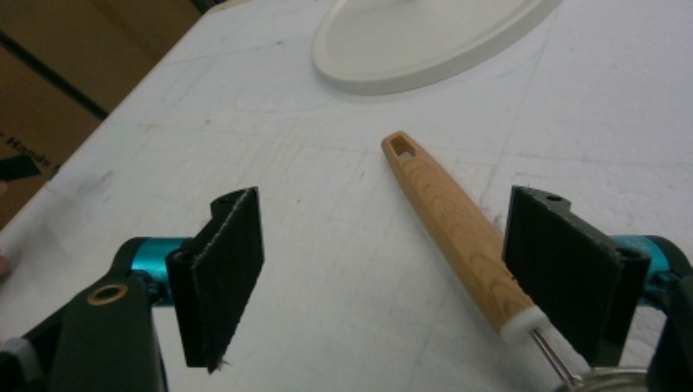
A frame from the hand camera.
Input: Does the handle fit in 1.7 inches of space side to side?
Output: Yes
